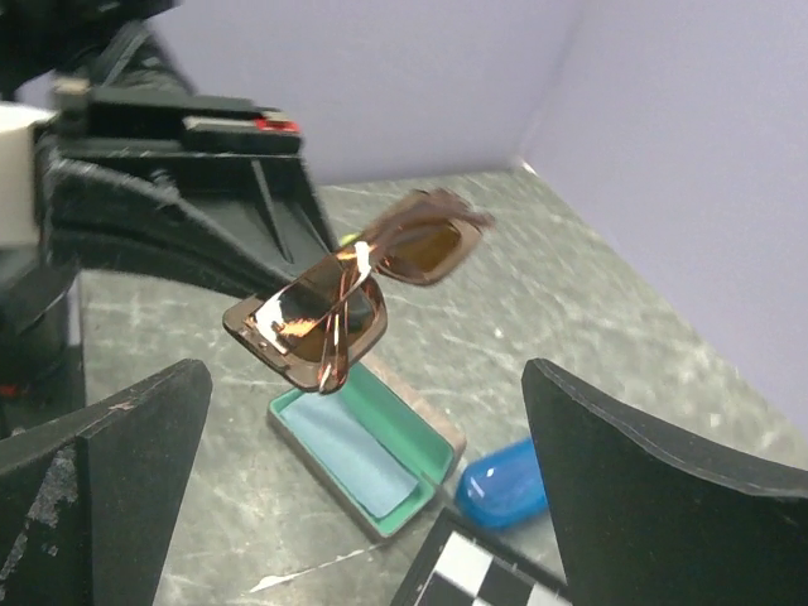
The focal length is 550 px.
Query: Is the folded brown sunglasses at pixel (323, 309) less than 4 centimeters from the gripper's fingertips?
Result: No.
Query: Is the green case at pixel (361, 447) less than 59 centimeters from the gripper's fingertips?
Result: Yes.
